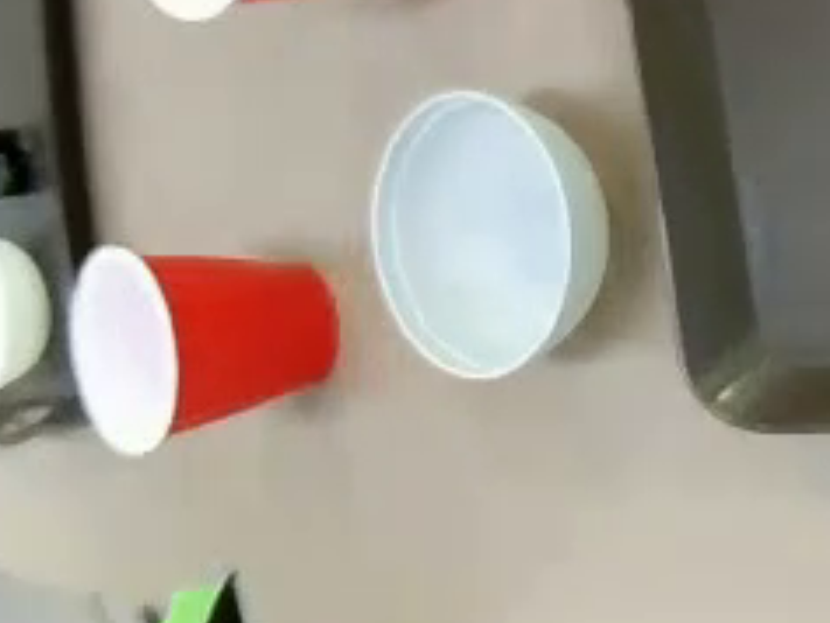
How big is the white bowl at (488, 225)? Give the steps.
Actual size ≈ 11.3 cm
Edge pixels: (490, 96), (490, 376)
Size in pixels = 376 − 96 = 280 px
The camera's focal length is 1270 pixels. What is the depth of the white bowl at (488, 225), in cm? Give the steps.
Depth = focal length × actual size / size in pixels = 1270 × 11.3 / 280 = 51.3 cm
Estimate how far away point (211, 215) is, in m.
0.708
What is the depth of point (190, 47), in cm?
71.1
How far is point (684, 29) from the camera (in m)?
0.456
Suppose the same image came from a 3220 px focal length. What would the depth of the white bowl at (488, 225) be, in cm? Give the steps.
Depth = focal length × actual size / size in pixels = 3220 × 11.3 / 280 = 129.9 cm
